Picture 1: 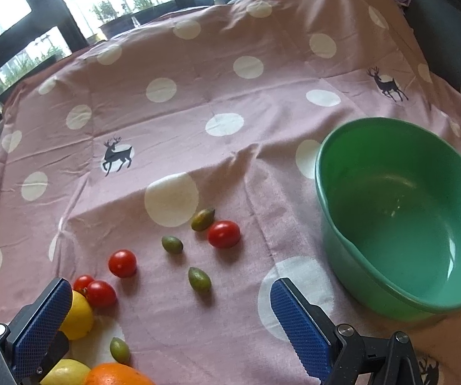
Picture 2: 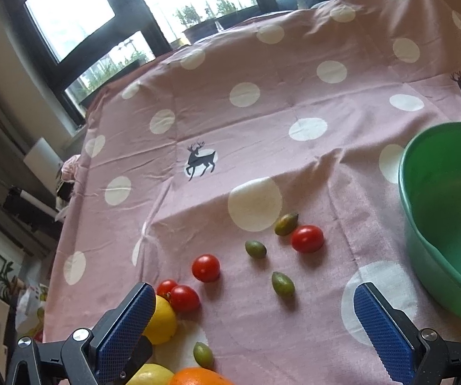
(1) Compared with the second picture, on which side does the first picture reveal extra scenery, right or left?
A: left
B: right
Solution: B
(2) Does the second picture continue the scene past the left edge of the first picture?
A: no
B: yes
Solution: B
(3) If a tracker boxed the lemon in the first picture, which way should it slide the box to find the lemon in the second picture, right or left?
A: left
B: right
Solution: B
